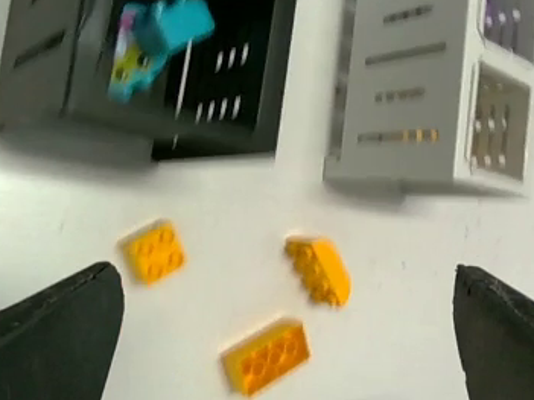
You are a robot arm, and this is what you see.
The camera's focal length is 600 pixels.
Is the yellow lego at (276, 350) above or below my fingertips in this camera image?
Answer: below
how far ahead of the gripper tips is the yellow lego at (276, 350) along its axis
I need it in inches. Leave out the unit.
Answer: 4.7
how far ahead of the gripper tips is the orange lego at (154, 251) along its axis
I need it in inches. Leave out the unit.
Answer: 5.5
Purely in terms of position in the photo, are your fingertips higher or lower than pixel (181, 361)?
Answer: higher
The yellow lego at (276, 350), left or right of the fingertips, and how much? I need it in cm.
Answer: 1.8 to the left
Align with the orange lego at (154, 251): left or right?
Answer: left
